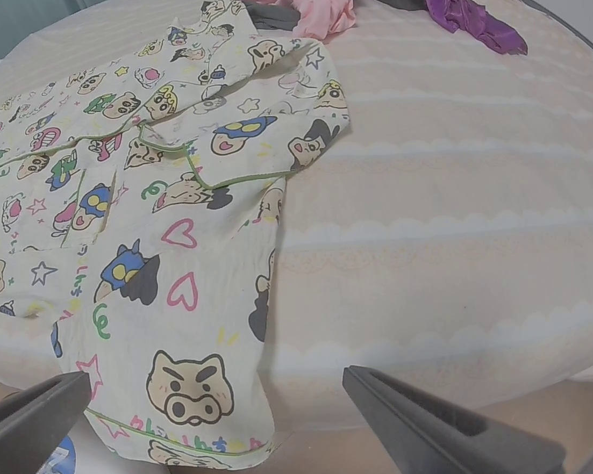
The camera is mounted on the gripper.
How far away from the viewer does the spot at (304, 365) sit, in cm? 14.8 centimetres
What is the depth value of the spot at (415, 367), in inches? 5.9 inches
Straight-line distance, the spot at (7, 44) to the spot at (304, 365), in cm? 228.0 centimetres
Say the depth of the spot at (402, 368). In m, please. 0.150 metres
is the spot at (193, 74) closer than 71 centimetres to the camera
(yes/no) yes
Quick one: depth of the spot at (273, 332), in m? 0.155 metres
